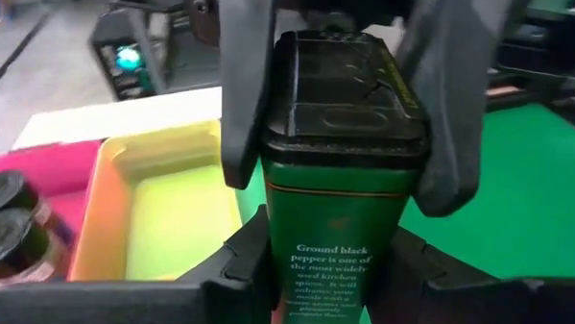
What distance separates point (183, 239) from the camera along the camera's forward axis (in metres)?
0.31

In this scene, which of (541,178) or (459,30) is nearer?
(459,30)

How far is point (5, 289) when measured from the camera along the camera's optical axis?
0.04 metres

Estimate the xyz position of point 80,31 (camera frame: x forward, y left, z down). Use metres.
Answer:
(2.853, 1.930, -1.214)

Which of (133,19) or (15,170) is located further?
(133,19)

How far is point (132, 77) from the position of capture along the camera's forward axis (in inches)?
67.20

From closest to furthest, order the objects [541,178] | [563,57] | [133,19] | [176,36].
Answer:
[563,57] < [541,178] < [133,19] < [176,36]

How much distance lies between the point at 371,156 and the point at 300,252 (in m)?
0.03

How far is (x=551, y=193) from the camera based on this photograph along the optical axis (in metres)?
0.34

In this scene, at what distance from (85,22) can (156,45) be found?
1.72 meters

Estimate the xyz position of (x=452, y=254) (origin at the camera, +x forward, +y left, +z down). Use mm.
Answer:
(296, -158, 88)

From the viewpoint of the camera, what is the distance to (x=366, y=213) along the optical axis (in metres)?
0.06

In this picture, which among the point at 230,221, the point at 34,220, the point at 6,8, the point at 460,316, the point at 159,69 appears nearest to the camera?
the point at 460,316

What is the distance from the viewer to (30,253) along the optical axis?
0.20 meters

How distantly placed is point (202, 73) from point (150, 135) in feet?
5.00

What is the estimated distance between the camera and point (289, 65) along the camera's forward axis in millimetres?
67

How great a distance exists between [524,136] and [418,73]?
1.476 feet

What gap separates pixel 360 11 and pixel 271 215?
89 mm

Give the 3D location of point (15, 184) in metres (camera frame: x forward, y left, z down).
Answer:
(0.229, 0.205, 0.017)

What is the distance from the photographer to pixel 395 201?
6.1cm

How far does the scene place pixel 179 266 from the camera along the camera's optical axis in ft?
0.96

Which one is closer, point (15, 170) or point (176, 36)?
point (15, 170)

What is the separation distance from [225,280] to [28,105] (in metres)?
2.59
